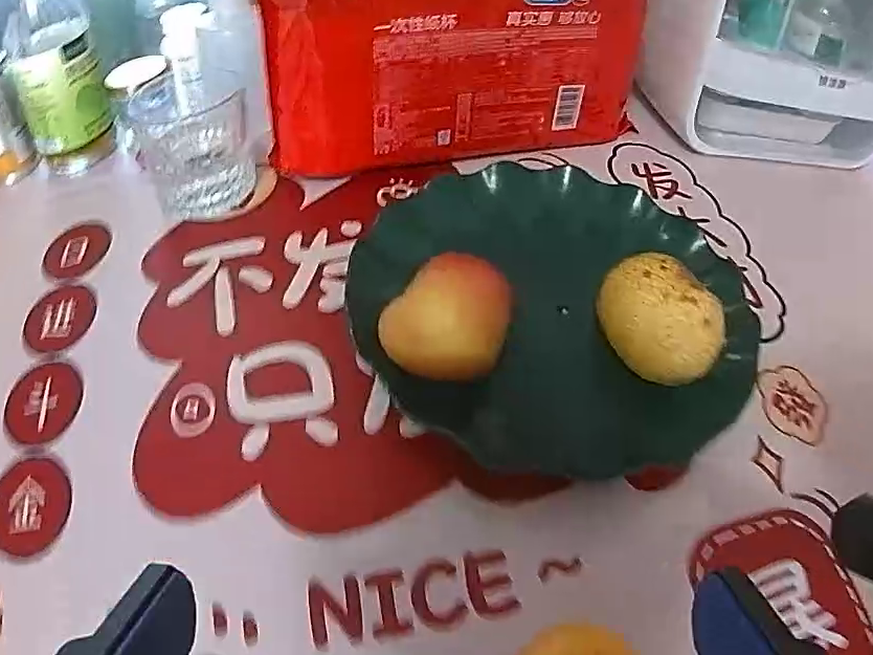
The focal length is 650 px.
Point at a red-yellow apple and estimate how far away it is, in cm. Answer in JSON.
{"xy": [446, 328], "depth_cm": 29.5}
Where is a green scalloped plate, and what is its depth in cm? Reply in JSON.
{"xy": [551, 211], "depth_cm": 41.4}
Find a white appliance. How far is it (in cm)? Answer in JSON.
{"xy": [786, 1], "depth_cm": 39.1}
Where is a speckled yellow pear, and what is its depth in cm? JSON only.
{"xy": [661, 318], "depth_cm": 30.6}
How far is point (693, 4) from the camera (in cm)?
40.3
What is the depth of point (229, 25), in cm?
39.9
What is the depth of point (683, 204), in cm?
45.4
